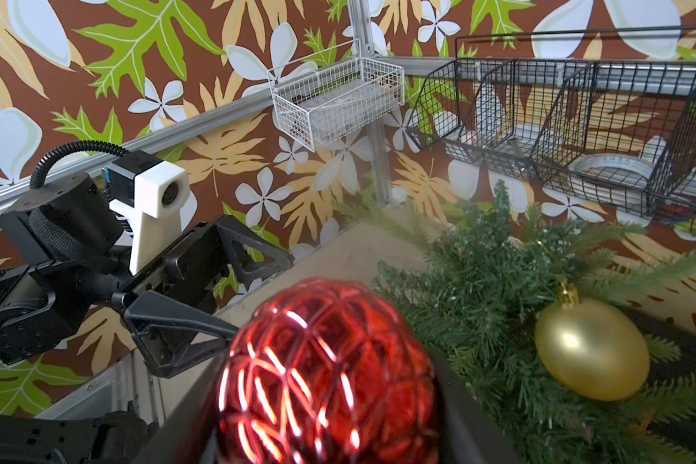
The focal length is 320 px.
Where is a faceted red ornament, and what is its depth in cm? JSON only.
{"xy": [326, 387], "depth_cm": 6.4}
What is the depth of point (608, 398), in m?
0.188
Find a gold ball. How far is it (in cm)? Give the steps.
Location: (592, 346)
Endpoints: (567, 386), (618, 309)
Size in pixels = sqrt((618 - 567)^2 + (386 - 309)^2) = 92 px
Real size ≈ 5.5 cm
Distance = focal length * real size / size in pixels = 320 * 5.5 / 92 = 19.1 cm
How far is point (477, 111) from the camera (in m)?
0.624
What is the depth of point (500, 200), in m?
0.251
